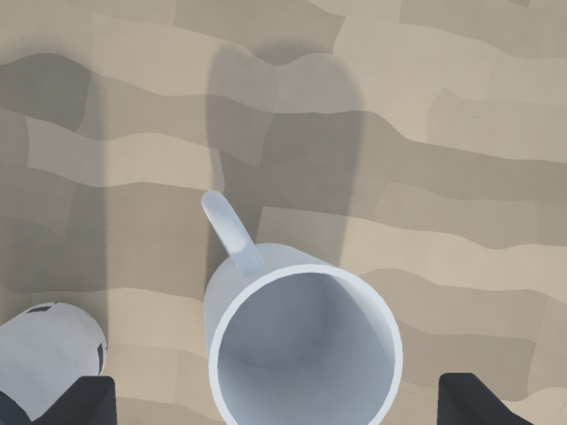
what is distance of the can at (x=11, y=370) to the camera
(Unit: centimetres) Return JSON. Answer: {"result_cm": 17.7}
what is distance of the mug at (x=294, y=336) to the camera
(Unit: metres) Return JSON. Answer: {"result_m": 0.303}
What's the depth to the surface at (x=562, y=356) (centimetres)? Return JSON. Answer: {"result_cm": 33.5}
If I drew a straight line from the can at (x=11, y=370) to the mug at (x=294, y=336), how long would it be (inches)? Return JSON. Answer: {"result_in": 6.3}
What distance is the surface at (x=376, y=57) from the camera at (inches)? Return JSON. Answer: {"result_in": 12.3}
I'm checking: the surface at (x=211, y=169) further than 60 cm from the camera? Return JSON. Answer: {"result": false}
